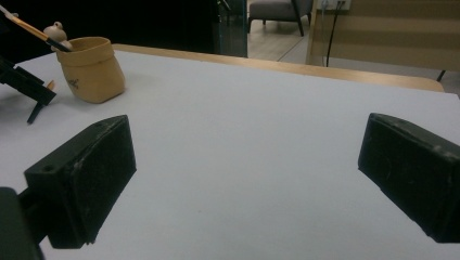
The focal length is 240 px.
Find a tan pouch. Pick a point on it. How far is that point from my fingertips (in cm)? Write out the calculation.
Where the fingertips would meet: pixel (248, 143), depth ≈ 11.2 cm
Tan pouch: pixel (89, 67), depth ≈ 31.6 cm
Ahead = object depth - fingertip depth = 31.6 - 11.2 = 20.4 cm
Right of the fingertips ≈ -19.8 cm
Down from the fingertips ≈ -9.0 cm
Total distance = √(ahead² + right² + down²) = √(20.4² + (-19.8)² + (-9.0)²) = 29.8 cm
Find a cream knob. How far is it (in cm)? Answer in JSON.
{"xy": [54, 30], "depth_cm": 31.0}
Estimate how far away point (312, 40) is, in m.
1.476
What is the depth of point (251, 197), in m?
0.191
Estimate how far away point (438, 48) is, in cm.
118.1
